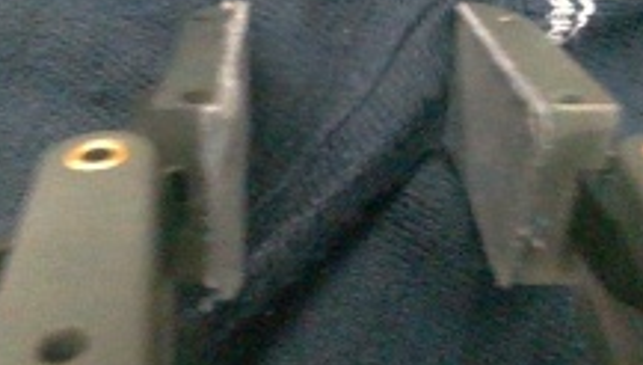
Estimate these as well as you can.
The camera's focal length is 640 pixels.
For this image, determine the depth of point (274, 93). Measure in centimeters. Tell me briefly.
In this image, the depth of point (274, 93) is roughly 11.9 centimeters.

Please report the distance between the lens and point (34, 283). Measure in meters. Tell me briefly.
Point (34, 283) has a depth from the camera of 0.061 meters.

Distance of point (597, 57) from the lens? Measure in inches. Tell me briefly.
Point (597, 57) sits 4.9 inches from the camera.

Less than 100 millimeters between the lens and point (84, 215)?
Yes.

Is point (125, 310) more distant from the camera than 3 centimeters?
Yes.

